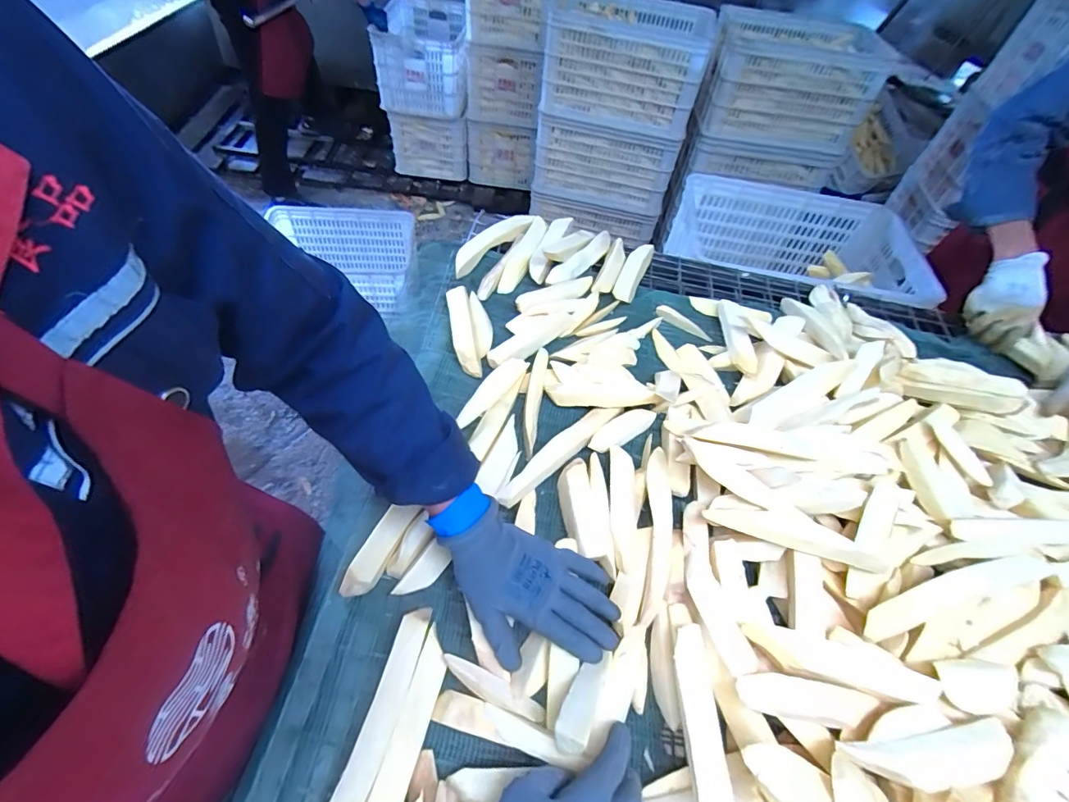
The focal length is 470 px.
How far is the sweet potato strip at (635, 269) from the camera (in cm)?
83.0
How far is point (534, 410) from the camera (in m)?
0.631
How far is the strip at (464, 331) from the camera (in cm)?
69.0
